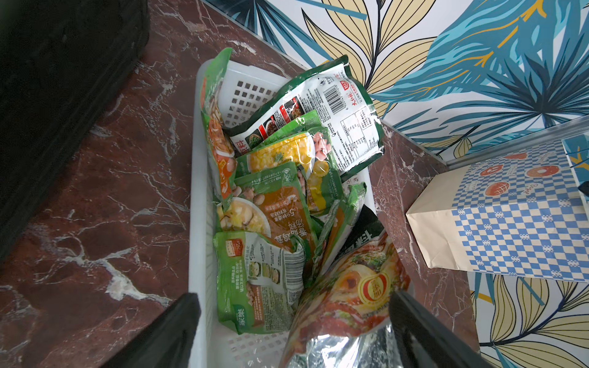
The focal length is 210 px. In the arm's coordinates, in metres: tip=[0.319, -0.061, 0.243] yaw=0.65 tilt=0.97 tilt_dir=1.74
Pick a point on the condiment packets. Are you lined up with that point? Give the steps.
Condiment packets: at (280, 204)
Going straight down, the gripper lands at: (197, 275)
Gap right in the image ~ 0.075 m
Gap up in the image ~ 0.084 m
Image right, in the arm's axes = (cos(yaw), sin(yaw)) = (cos(0.65), sin(0.65)) = (0.796, 0.605)
Image up, in the arm's axes = (-sin(yaw), cos(yaw)) = (-0.605, 0.796)
Move = gap right * image right + gap up * image up = 0.075 * (0.796, 0.605) + 0.084 * (-0.605, 0.796) = (0.009, 0.112) m
New position = tip + move = (0.319, -0.061) + (0.009, 0.112) = (0.328, 0.051) m
Length of the move = sqrt(0.009**2 + 0.112**2) = 0.112 m
Lined up (within 0.02 m)? 0.112 >= 0.02, so no
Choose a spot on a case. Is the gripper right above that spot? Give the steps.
Case: at (63, 95)
Going straight down, the gripper lands at: (197, 275)
Gap right in the image ~ -0.145 m
Gap up in the image ~ 0.143 m
Image right, in the arm's axes = (cos(yaw), sin(yaw)) = (cos(0.65), sin(0.65)) = (0.796, 0.605)
Image up, in the arm's axes = (-sin(yaw), cos(yaw)) = (-0.605, 0.796)
Move = gap right * image right + gap up * image up = -0.145 * (0.796, 0.605) + 0.143 * (-0.605, 0.796) = (-0.202, 0.026) m
New position = tip + move = (0.319, -0.061) + (-0.202, 0.026) = (0.117, -0.035) m
Length of the move = sqrt((-0.202)**2 + 0.026**2) = 0.204 m
Lined up (within 0.02 m)? 0.204 >= 0.02, so no
